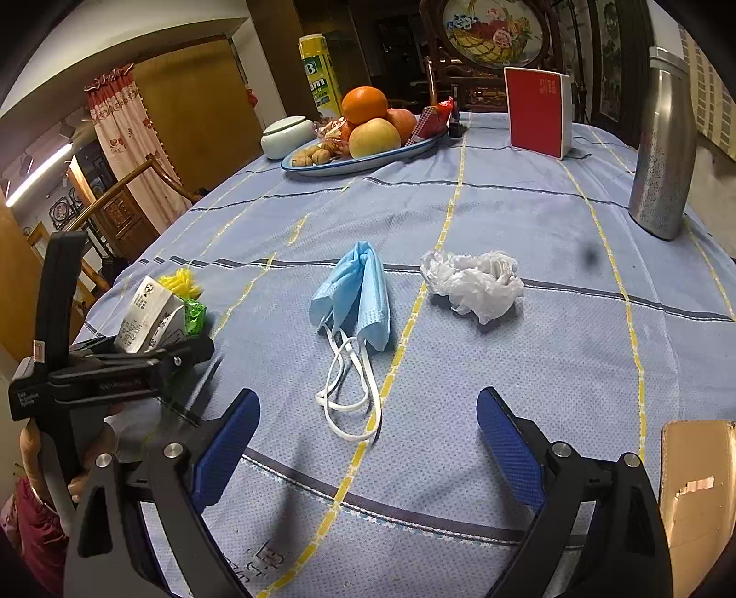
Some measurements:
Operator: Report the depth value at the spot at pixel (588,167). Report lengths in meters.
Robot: 0.282 meters.
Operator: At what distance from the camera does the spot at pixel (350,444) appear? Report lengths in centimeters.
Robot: 13.4 centimeters.
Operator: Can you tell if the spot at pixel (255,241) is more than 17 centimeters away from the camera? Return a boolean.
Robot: True
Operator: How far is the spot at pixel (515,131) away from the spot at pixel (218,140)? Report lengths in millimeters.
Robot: 2274 millimeters.
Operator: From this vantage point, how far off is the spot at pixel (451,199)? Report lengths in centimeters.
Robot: 27.0 centimeters.
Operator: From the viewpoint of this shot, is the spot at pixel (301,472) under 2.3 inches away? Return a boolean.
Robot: False
